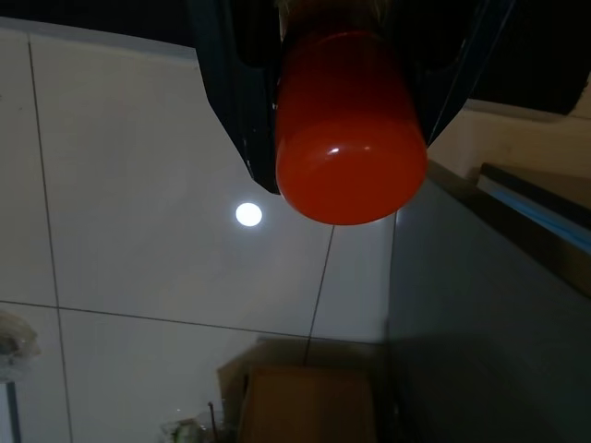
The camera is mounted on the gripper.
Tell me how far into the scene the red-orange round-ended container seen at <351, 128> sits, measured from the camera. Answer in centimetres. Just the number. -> 6.0
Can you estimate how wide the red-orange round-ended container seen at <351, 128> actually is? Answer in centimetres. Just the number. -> 2.5
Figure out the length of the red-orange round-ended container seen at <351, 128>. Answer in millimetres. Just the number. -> 37
